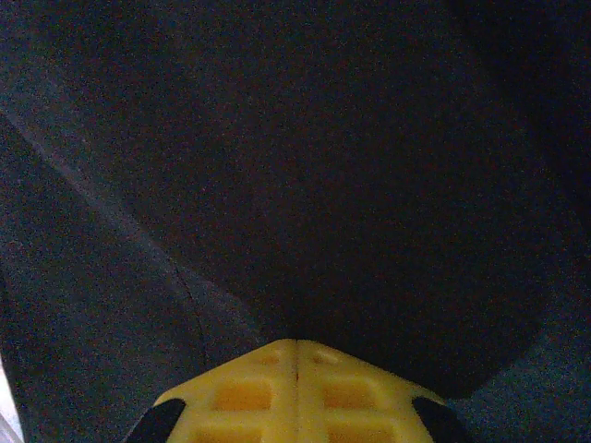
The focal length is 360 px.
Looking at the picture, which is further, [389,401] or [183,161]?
[183,161]

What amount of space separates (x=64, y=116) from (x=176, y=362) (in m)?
0.09

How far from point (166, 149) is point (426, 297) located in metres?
0.08

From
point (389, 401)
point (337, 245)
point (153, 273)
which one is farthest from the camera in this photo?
point (153, 273)

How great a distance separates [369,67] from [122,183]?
0.265 ft

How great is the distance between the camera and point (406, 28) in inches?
2.58

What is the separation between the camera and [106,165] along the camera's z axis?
0.11 metres

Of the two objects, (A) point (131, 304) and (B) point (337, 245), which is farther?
(A) point (131, 304)

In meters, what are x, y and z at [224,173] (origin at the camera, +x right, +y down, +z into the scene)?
(-0.017, -0.013, 0.093)

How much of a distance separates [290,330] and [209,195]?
0.140ft

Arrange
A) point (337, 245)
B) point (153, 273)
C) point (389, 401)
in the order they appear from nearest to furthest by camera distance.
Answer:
point (389, 401), point (337, 245), point (153, 273)

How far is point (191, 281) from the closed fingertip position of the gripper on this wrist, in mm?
40

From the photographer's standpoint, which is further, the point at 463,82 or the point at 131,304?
the point at 131,304

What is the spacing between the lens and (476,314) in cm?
7.5

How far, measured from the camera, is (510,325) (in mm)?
73

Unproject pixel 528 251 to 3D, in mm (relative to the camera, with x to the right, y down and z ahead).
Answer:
(45, 5, 68)

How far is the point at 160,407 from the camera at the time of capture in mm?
61

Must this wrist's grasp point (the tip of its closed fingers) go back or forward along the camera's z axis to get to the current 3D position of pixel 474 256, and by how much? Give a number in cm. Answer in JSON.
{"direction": "back", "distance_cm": 2.1}

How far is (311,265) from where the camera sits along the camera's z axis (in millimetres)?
89

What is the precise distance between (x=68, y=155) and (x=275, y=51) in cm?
8.3

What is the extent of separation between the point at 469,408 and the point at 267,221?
0.206 feet

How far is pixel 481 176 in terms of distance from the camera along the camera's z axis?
6.8 centimetres

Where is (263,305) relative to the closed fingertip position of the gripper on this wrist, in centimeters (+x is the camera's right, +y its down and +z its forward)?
(-0.9, -1.2, 0.7)

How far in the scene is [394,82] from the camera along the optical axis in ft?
0.23

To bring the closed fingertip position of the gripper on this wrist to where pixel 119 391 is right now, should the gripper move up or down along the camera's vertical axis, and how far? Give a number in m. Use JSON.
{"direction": "down", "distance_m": 0.029}

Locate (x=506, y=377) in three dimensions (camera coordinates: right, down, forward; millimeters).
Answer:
(45, 33, 76)

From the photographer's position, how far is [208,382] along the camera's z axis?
6.9cm
